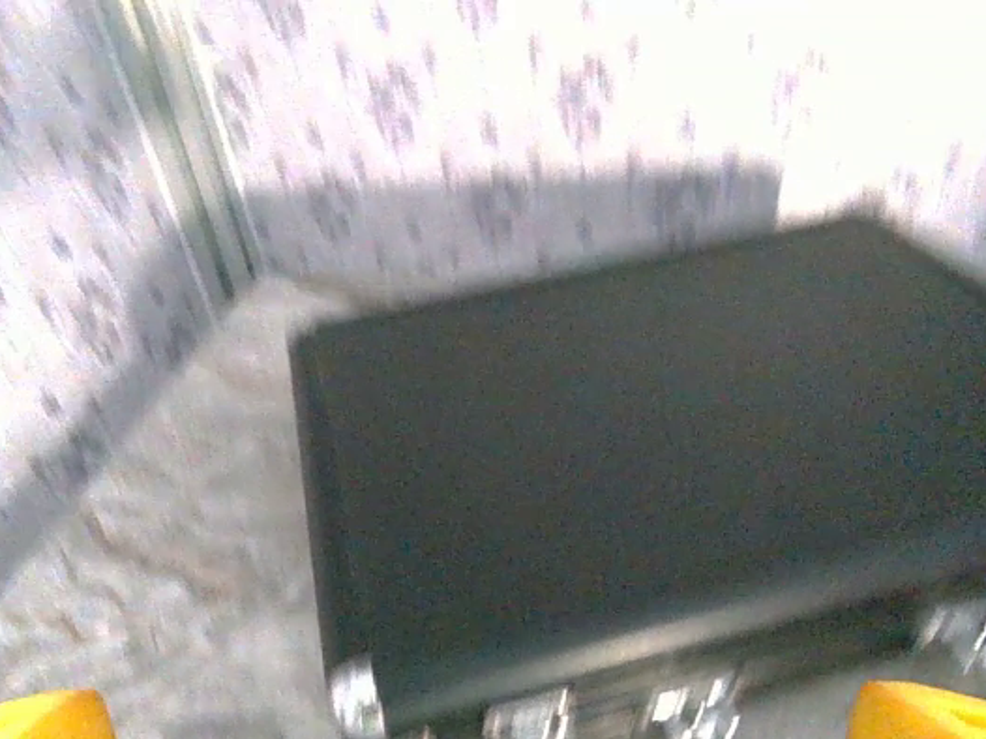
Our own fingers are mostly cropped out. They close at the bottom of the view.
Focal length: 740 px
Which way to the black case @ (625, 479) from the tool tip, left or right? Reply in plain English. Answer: Relative to the end effector, the black case falls on the right.
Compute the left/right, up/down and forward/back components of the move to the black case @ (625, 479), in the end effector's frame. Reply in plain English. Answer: The TCP reaches the black case @ (625, 479) after a tool-frame translation of 0.049 meters to the right, 0.040 meters down and 0.144 meters forward.
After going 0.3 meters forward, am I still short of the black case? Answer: Nope
